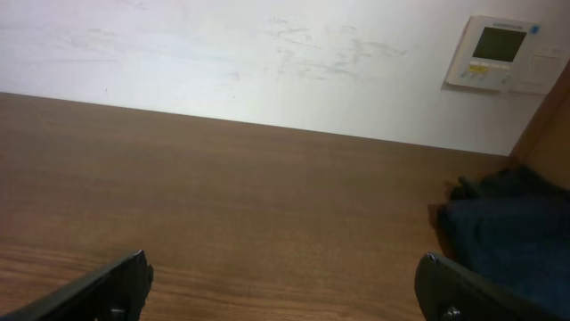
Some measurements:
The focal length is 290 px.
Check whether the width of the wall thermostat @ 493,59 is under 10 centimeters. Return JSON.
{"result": false}
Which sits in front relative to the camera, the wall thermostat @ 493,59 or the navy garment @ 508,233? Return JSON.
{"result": "navy garment"}
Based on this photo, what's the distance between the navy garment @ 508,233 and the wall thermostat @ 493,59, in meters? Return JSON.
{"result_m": 0.349}
